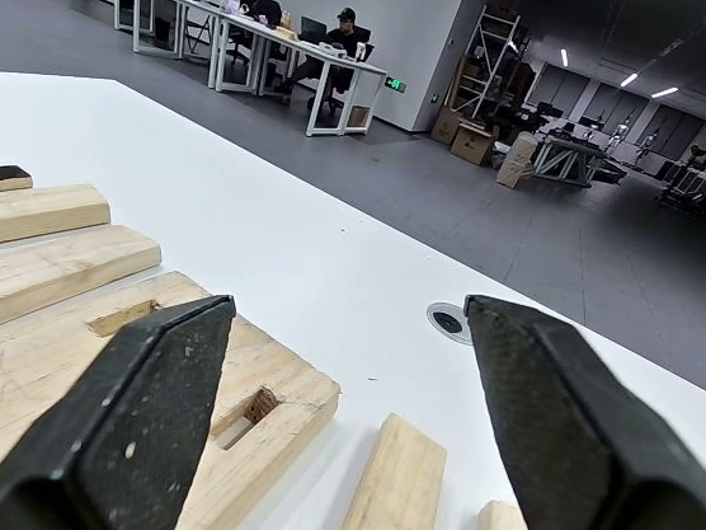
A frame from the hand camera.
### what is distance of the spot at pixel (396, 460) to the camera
~18.7 cm

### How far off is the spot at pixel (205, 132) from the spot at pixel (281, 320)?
~42.5 cm

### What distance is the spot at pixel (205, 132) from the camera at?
~59.2 cm

